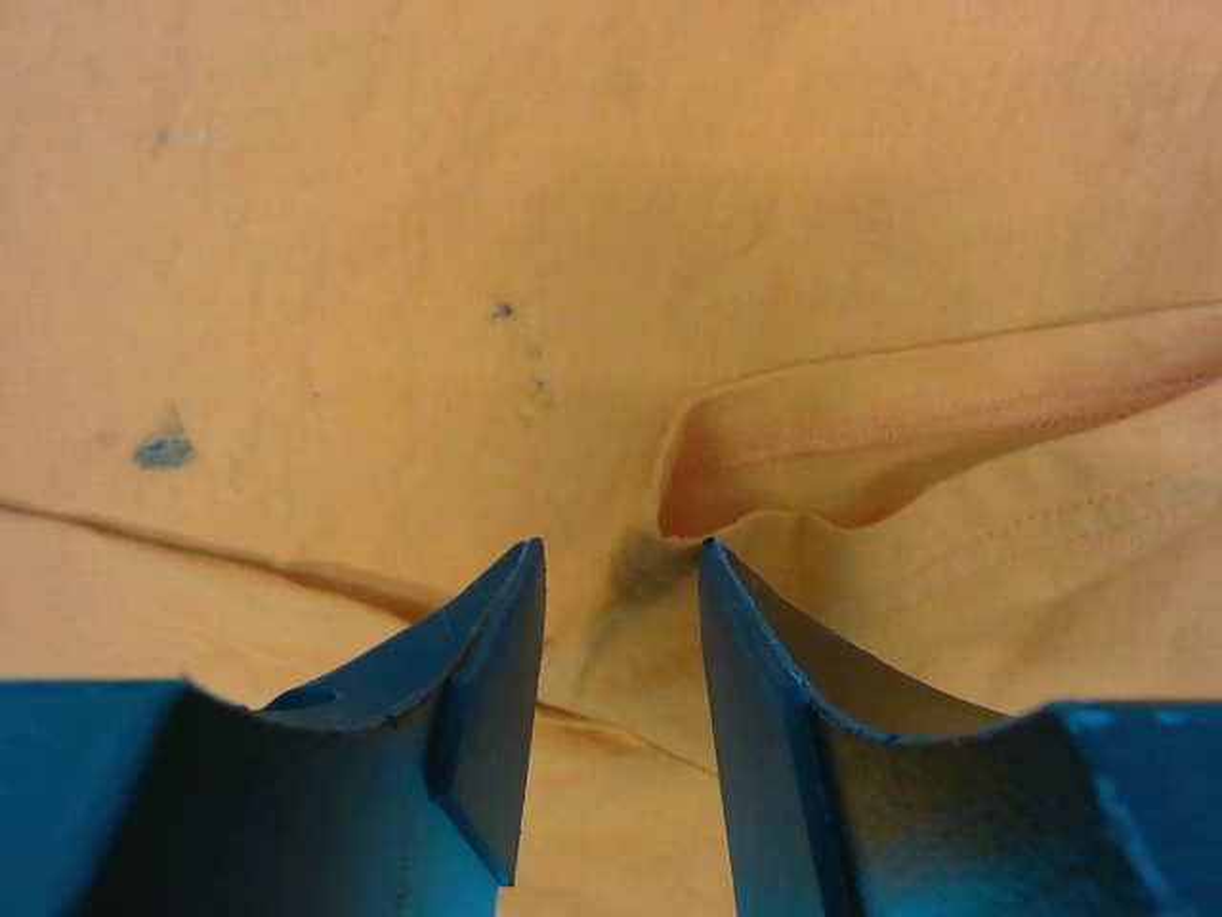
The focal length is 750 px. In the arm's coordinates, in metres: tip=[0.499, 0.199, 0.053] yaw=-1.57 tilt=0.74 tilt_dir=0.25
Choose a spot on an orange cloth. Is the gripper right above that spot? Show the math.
Orange cloth: pixel (405, 266)
Where the gripper would land: (650, 523)
Error right in the picture: about -0.060 m
Error up in the picture: about 0.060 m
Picture right, in the arm's axes = (cos(yaw), sin(yaw)) = (cos(-1.57), sin(-1.57)) = (0.001, -1.000)
Picture up, in the arm's axes = (-sin(yaw), cos(yaw)) = (1.000, 0.001)
Move = error right * picture right + error up * picture up = -0.060 * (0.001, -1.000) + 0.060 * (1.000, 0.001) = (0.060, 0.060) m
Target = tip + move = (0.499, 0.199) + (0.060, 0.060) = (0.559, 0.259) m
Length of the move = sqrt(0.060^2 + 0.060^2) = 0.085 m
Lined up (within 0.02 m)? 0.085 >= 0.02, so no
